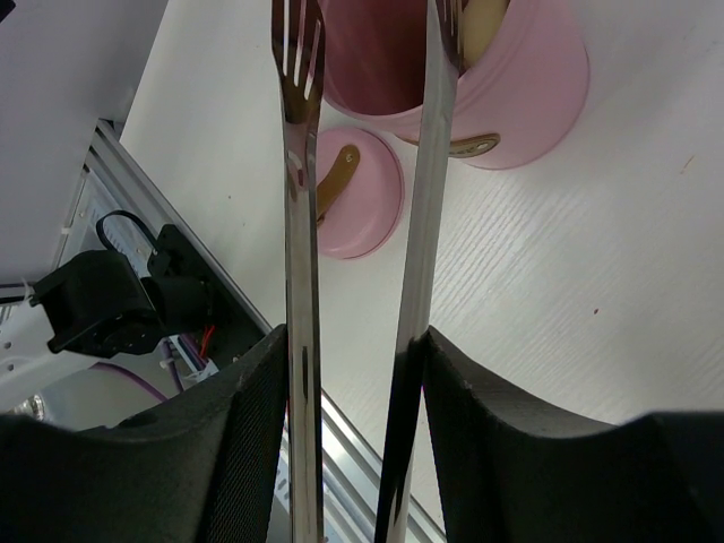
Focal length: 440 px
deeper object, the spot at pixel x=214, y=503 vs the spot at pixel x=498, y=229 = the spot at pixel x=498, y=229
depth at the spot at pixel x=692, y=232 = 24.4 cm
the spot at pixel x=337, y=291 depth estimate = 38.5 cm
less depth (the spot at pixel x=33, y=200 vs the spot at pixel x=281, y=153) = the spot at pixel x=281, y=153
camera-to-spot at pixel x=350, y=24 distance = 20.9 cm
